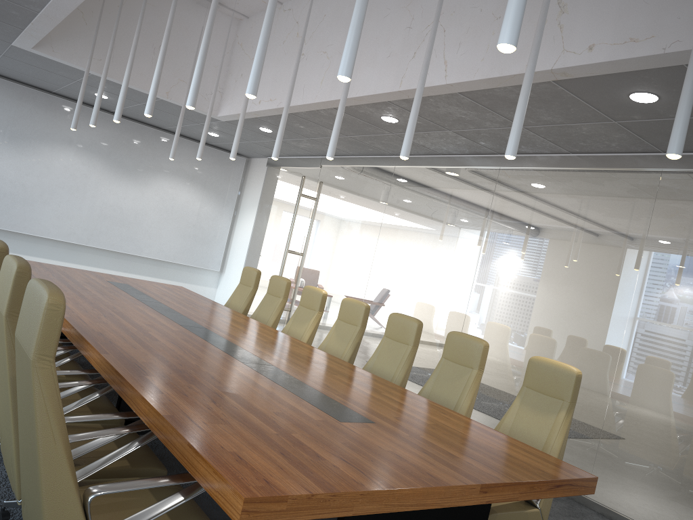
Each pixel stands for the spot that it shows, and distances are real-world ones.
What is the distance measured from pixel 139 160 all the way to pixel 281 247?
3.25 m

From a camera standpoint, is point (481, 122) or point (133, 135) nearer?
point (481, 122)

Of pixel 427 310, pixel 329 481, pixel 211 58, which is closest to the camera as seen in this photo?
pixel 329 481

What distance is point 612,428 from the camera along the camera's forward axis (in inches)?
226

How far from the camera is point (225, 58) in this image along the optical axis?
913 cm

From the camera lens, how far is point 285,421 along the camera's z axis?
3.07 meters

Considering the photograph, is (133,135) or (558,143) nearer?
(558,143)

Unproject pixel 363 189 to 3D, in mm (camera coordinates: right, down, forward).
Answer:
(274, -1113, 9533)

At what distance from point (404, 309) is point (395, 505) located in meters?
5.85

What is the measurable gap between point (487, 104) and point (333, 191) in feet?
15.8

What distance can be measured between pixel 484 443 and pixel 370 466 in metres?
1.16

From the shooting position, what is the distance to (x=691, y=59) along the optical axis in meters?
2.94

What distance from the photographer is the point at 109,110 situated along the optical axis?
1107 centimetres

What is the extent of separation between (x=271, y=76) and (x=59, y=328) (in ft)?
20.8

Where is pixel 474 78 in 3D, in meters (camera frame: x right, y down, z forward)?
(1.07, -1.51, 5.02)

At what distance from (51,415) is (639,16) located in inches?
161

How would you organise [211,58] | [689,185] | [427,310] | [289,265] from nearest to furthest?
[689,185] → [427,310] → [211,58] → [289,265]

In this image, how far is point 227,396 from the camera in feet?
10.8

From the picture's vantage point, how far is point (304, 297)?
707 centimetres

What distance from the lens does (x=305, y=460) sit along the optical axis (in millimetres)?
2567

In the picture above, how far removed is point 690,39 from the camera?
3.64 metres

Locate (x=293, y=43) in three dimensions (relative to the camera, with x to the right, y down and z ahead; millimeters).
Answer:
(-679, -2763, 7669)

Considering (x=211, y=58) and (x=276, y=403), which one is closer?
(x=276, y=403)
